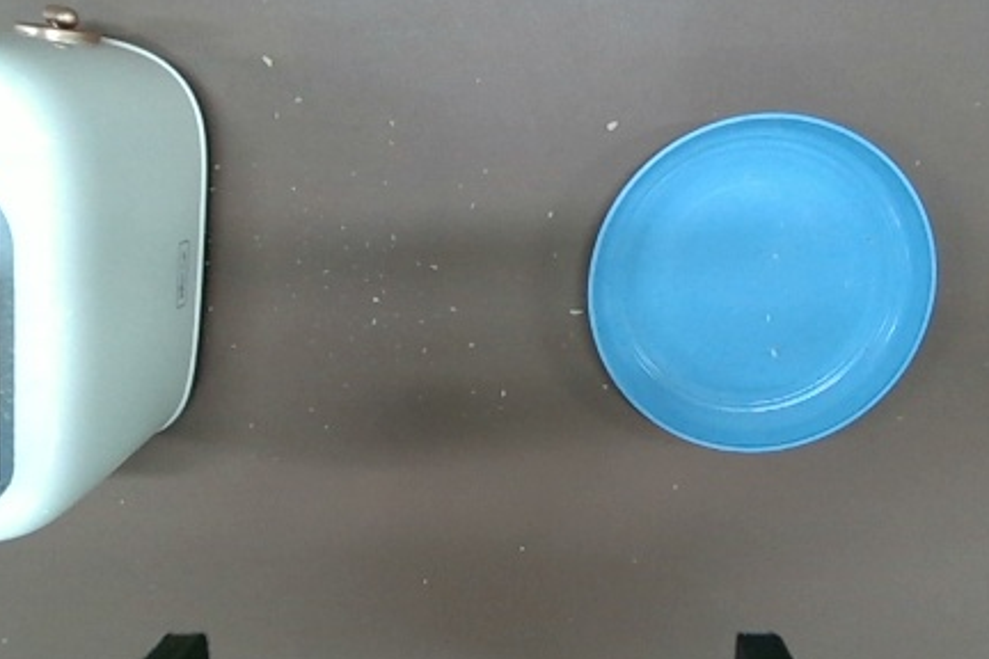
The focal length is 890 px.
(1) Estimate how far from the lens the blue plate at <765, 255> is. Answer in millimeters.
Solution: 517
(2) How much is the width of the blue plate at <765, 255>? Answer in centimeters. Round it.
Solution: 20
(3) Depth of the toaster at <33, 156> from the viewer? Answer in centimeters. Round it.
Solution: 35
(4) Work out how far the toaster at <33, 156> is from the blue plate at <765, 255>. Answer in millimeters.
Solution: 375
